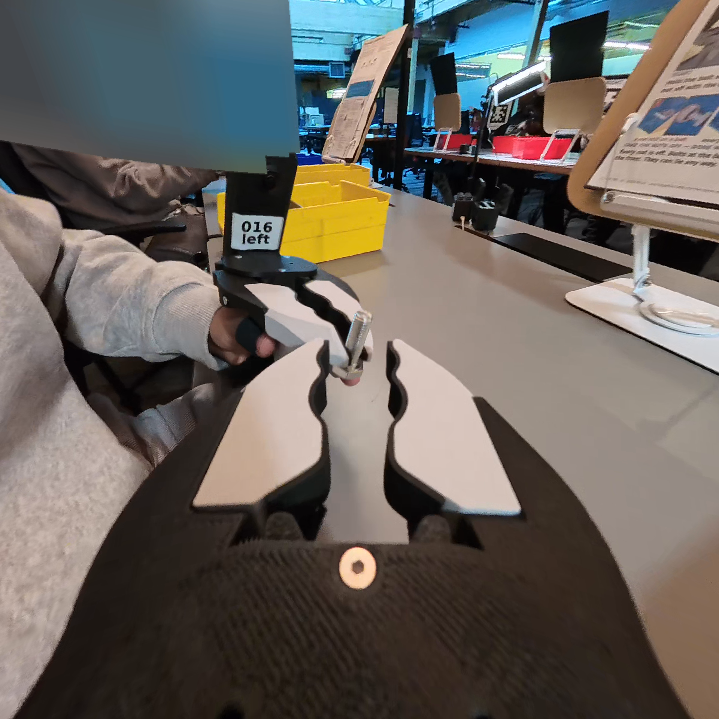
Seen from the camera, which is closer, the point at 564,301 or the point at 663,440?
the point at 663,440

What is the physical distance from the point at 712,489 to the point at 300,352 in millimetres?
315

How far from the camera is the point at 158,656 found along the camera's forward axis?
0.04m

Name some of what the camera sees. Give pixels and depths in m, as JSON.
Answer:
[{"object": "long grey worktop", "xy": [486, 311], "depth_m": 0.429}, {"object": "yellow parts bin", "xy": [330, 218], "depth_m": 0.528}, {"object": "white stand", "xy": [642, 303], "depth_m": 0.419}]

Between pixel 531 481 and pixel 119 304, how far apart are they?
14.72 inches

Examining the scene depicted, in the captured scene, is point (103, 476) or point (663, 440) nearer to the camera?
point (103, 476)

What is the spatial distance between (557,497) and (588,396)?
0.29 meters

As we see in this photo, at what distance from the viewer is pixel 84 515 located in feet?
0.62

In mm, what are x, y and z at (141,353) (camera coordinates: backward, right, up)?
(-332, -240, 7)

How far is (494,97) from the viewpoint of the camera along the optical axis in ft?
6.10

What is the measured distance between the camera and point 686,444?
251 mm

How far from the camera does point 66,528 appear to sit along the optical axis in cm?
17.9

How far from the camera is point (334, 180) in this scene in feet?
3.10

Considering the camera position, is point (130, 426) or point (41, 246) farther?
point (130, 426)

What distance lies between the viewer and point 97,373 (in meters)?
1.26

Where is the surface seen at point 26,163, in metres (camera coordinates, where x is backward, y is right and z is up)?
(-0.760, -0.840, 0.493)

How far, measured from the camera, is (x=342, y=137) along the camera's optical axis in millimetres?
1239

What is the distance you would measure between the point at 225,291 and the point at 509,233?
732 millimetres
